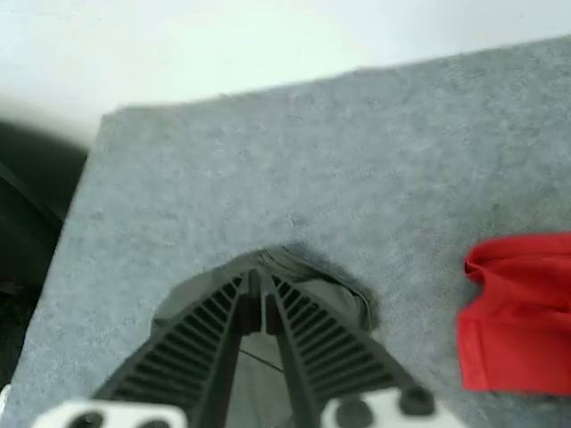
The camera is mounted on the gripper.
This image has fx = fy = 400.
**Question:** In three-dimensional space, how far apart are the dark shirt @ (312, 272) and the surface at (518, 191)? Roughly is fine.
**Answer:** About 8 in.

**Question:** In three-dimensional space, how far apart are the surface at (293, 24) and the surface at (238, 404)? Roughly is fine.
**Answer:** About 15 in.

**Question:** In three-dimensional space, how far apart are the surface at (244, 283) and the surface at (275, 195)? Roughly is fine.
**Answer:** About 13 in.

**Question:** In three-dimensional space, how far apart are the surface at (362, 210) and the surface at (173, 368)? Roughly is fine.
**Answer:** About 13 in.

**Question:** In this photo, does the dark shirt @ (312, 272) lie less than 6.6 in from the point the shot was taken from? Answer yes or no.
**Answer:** No.

